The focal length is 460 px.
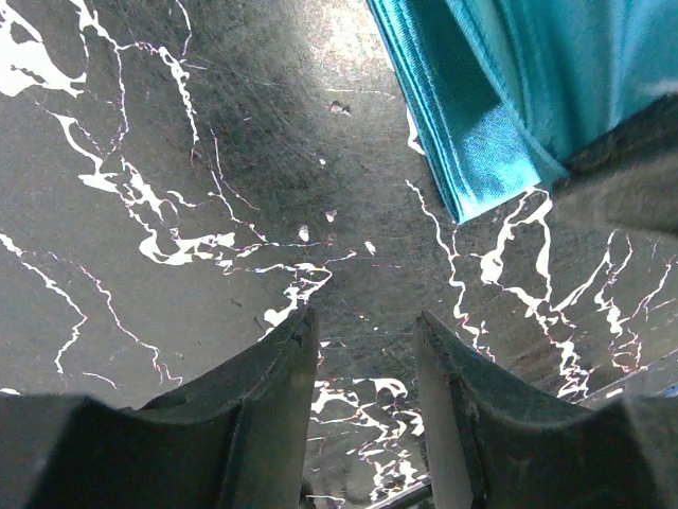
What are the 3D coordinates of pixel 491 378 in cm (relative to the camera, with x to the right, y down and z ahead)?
(2.9, 2.4, 8.5)

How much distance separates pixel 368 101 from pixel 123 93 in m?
0.070

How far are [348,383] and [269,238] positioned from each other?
0.345 feet

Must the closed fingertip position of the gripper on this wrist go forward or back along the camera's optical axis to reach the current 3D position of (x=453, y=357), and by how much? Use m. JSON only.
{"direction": "back", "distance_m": 0.052}

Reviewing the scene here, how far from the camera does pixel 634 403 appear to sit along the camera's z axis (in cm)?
3.2

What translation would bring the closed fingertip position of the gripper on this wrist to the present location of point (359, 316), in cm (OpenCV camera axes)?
(0.1, 0.9, 5.9)

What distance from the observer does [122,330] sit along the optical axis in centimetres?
18.1

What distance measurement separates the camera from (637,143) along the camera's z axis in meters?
0.093

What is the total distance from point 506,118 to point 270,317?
12.0 cm

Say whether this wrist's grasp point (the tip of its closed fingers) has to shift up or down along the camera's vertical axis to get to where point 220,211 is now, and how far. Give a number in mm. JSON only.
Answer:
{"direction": "up", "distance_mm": 34}

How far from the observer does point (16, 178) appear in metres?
0.137

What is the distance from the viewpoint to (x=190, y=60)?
127 mm

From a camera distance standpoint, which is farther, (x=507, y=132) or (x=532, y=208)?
(x=532, y=208)

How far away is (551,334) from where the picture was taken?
25.7 cm

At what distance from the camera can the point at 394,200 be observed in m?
0.172

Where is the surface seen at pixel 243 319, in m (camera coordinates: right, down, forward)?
(-0.039, 0.027, 0.192)

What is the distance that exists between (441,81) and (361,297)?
97 millimetres

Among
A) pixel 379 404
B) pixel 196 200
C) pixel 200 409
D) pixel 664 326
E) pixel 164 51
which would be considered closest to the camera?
pixel 200 409

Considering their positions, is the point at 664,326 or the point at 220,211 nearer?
the point at 220,211

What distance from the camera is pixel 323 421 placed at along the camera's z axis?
256 mm

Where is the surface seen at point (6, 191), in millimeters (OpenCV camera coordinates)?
(-96, -18, 138)

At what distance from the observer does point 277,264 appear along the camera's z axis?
17.8cm

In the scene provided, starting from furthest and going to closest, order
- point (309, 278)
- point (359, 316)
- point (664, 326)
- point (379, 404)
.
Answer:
point (664, 326) → point (379, 404) → point (359, 316) → point (309, 278)

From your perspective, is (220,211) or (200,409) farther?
(220,211)

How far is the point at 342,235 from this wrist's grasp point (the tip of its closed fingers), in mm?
39

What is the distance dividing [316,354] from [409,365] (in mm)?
113

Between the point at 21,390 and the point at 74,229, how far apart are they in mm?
84
